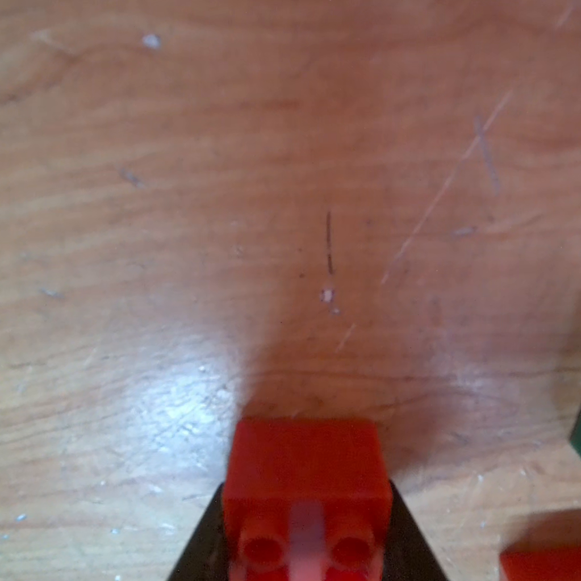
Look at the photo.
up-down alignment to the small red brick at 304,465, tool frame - Up by 2.2 centimeters
